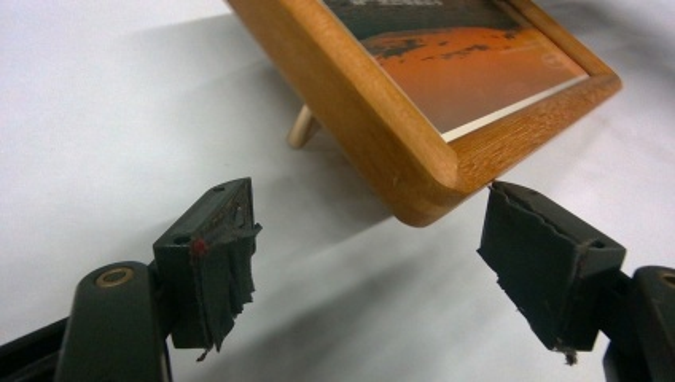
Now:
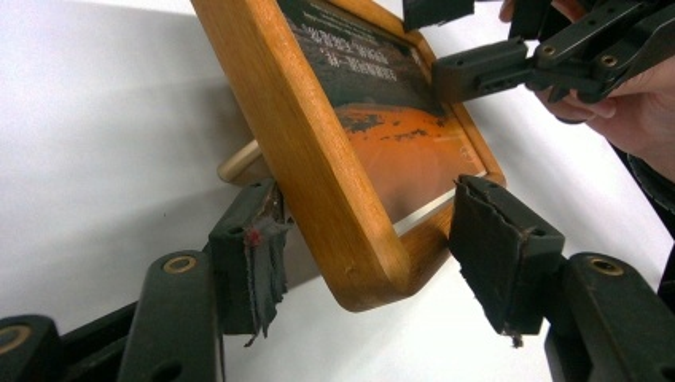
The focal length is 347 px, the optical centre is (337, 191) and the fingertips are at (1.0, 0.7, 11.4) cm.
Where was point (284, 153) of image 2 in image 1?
[316, 91]
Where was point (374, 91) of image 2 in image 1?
[412, 19]
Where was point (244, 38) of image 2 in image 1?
[262, 3]
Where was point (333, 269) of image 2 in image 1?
[384, 187]
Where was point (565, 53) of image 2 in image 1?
out of view
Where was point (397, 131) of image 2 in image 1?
[444, 50]
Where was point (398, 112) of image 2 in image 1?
[446, 32]
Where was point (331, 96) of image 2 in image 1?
[356, 30]
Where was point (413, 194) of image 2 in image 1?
[470, 105]
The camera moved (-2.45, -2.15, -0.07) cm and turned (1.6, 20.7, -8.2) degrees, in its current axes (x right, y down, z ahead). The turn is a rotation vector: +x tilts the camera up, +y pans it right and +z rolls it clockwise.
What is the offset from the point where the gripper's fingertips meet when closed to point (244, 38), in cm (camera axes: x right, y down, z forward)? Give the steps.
Match in image 1: (262, 3)
Lens distortion: small
Corrected for the turn = (262, 3) rotated by (-1.6, -20.7, 8.2) degrees = (149, -30)
Shift in x = 149 - 244 = -95 px
Pixels from centre = 149 - 337 = -188 px
Depth = (focal length · move right - pixels from centre · move ahead) / shift = (347 · (-2.45) - (-188) · (-0.07)) / (-95) = (-850.15 - 13.16) / (-95) = -863.31 / (-95) = 9.1 cm
Right of the camera = (x - centre x) · depth / focal length = (244 - 337) · 9.1 / 347 = -2.4 cm
Down from the camera = (y - centre y) · depth / focal length = (38 - 191) · 9.1 / 347 = -4.0 cm
From the fingertips = (right, down, depth) - fingertips = (-2.4, -4.0, 9.1) - (1.0, 0.7, 11.4) = (-3.4, -4.7, -2.3) cm
Is that point where the fingertips would close? no
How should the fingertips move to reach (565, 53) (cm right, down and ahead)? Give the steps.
Match in image 1: out of view, so can't triangulate
Depth by eye ≈ 14.5 cm
Right of the camera ≈ 9.7 cm
Down from the camera ≈ -5.8 cm
From the fingertips = (right, down, depth) - fingertips = (9.7, -5.8, 14.5) - (1.0, 0.7, 11.4) = (8.7, -6.5, 3.1) cm
Is that point where the fingertips would close? no
